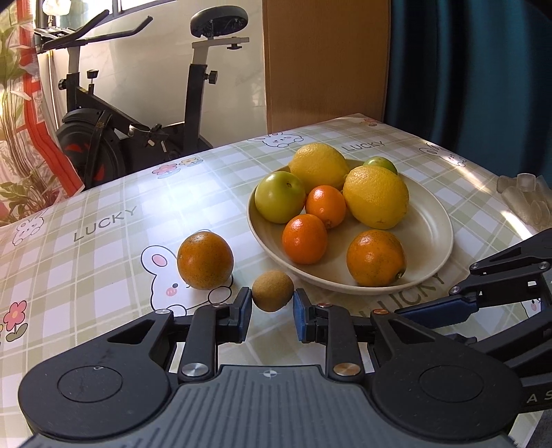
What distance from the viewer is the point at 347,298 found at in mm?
180

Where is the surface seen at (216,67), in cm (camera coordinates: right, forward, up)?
(-26.4, 106.8, 81.9)

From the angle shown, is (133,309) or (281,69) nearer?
(133,309)

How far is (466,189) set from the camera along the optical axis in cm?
29.1

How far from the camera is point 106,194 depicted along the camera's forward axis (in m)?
0.321

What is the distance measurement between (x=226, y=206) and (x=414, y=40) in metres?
0.598

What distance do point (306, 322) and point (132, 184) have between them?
0.337 m

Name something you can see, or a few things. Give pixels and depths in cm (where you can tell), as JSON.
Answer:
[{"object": "loose orange", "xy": [205, 264], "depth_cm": 17.0}, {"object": "beige plate", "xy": [445, 241], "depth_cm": 18.6}, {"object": "brown panel", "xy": [324, 62], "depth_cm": 50.3}, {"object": "exercise bike", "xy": [138, 131], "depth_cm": 69.6}, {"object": "blue curtain", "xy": [476, 69]}, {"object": "small brown fruit", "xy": [273, 291], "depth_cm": 14.2}]

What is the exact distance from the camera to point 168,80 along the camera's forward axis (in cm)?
102.6

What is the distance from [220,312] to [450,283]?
0.625 feet

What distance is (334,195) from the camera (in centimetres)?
21.6

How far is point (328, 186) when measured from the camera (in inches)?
8.81

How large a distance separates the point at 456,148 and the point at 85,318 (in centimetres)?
67.5

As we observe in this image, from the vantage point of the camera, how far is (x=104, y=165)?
0.931 metres

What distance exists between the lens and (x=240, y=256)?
0.218 metres

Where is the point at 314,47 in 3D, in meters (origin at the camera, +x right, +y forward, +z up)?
(0.102, 0.477, 0.428)

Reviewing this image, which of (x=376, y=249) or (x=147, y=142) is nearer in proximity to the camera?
(x=376, y=249)

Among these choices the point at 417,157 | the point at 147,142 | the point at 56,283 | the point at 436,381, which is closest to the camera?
the point at 436,381
